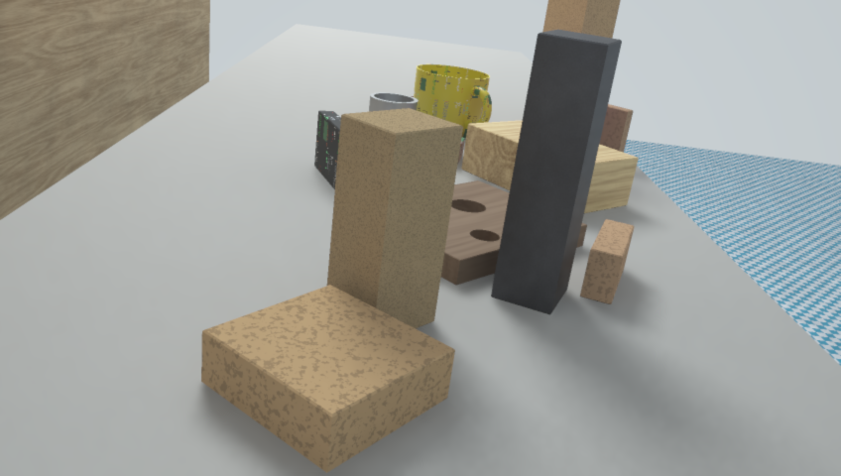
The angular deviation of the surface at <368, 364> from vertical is 90 deg.
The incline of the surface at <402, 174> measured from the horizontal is 90 deg.
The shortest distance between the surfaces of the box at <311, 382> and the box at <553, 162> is 0.11 metres.
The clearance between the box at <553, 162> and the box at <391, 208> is 0.05 metres.
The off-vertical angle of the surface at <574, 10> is 0 deg.
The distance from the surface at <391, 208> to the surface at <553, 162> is 0.11 metres.
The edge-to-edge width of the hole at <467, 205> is 0.03 metres.
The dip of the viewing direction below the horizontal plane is 22 deg.
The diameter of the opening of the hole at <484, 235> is 0.02 metres.
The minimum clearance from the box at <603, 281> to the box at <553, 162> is 0.01 metres.
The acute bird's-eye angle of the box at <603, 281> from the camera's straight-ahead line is 19 deg.
